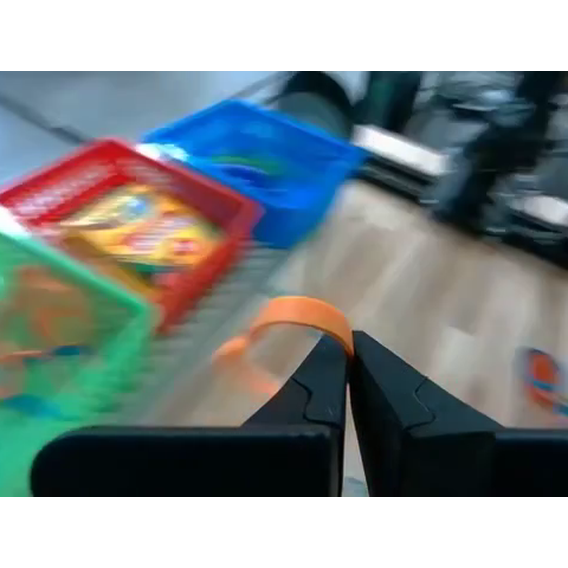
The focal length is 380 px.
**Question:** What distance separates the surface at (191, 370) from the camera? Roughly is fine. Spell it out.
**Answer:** Forty centimetres.

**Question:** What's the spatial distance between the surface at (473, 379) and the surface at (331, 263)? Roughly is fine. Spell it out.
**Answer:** Twenty-two centimetres.

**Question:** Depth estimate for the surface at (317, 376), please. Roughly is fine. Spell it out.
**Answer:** Eight centimetres.

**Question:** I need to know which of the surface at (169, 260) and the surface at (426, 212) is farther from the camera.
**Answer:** The surface at (426, 212).

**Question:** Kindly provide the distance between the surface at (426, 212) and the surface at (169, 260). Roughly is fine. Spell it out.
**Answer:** Forty-five centimetres.

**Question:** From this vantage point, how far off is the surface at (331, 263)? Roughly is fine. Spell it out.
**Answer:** Fifty-one centimetres.

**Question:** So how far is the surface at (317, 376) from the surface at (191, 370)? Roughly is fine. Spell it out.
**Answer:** Thirty-four centimetres.

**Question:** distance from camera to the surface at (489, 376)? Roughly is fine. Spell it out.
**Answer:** Forty-one centimetres.

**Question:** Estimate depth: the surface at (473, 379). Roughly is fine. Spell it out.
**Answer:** Forty centimetres.

